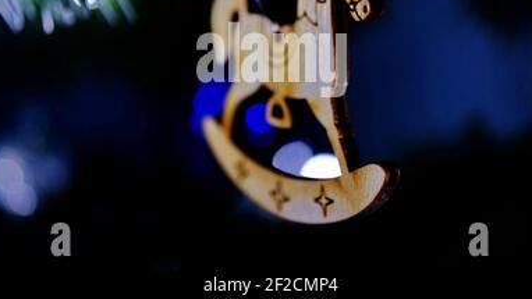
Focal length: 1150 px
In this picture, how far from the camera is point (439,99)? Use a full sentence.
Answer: Measured from the camera, point (439,99) is 34.2 centimeters away.
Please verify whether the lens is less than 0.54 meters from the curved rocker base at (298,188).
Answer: yes
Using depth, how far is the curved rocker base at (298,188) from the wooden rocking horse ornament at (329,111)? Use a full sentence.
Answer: The distance of the curved rocker base at (298,188) from the wooden rocking horse ornament at (329,111) is about 2.4 centimeters.
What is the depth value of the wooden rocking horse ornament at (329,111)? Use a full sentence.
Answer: The wooden rocking horse ornament at (329,111) appears at a camera distance of 31.0 centimeters.
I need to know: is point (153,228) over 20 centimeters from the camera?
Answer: yes
